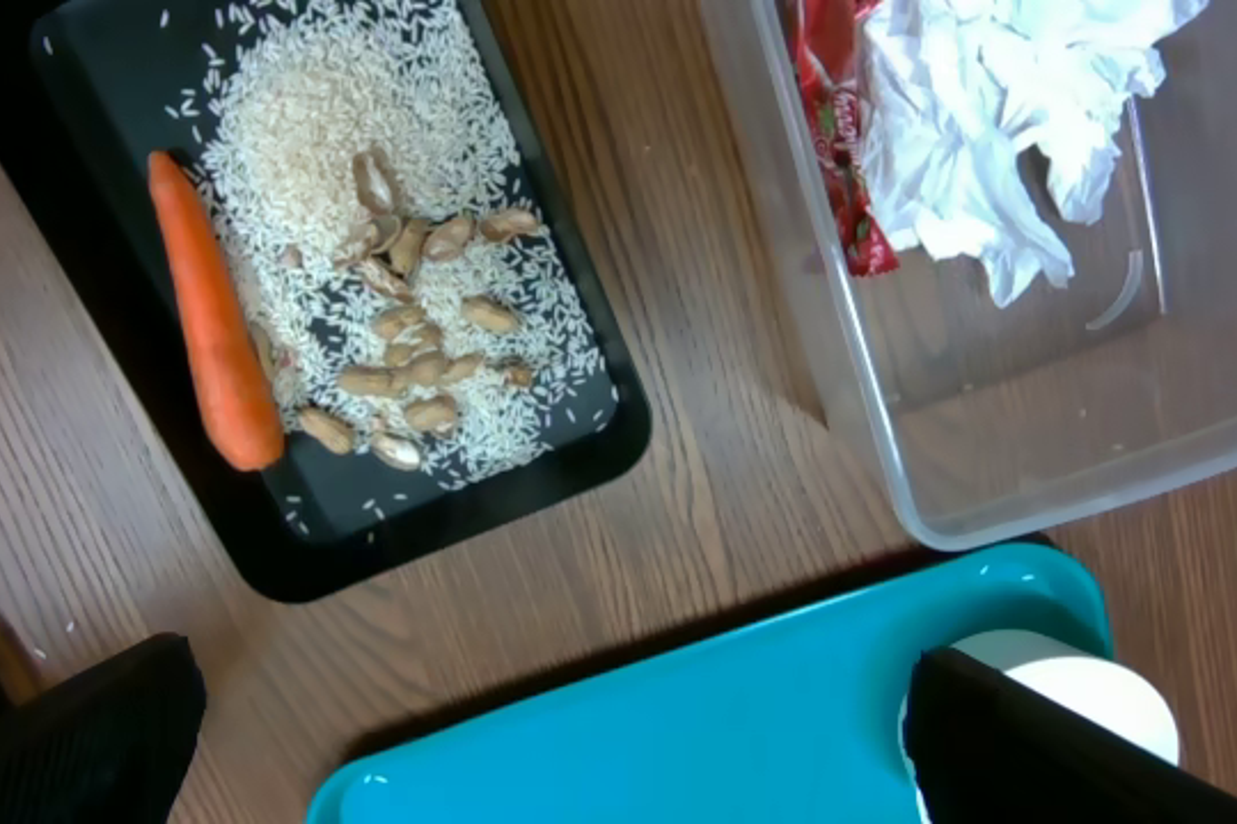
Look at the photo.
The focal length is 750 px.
[request] Tell me how wide the carrot is.
(A) 0.01 m
(B) 0.02 m
[reply] B
[request] real length of the carrot?
(A) 0.13 m
(B) 0.06 m
(C) 0.03 m
(D) 0.01 m
[reply] A
[request] If you measured straight from the black tray near (74, 156) to the carrot near (237, 408) with a ruler, what would you get?
(A) 0.12 m
(B) 0.07 m
[reply] A
